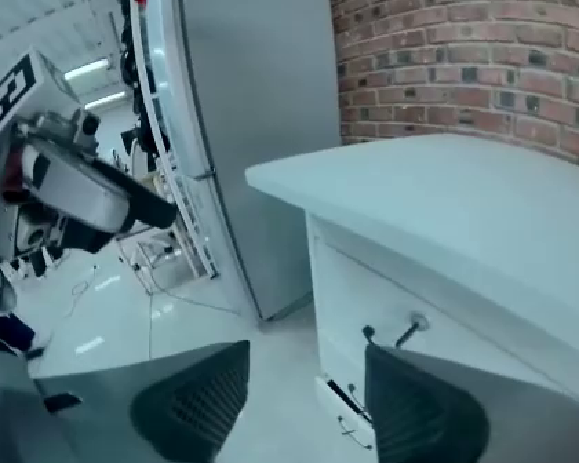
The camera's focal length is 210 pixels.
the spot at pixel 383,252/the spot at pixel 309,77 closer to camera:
the spot at pixel 383,252
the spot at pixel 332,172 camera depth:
17 centimetres
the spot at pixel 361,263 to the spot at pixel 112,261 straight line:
229 centimetres
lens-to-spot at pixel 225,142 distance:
53 centimetres
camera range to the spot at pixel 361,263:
19 centimetres
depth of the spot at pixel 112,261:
165 centimetres
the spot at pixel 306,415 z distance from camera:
55 centimetres
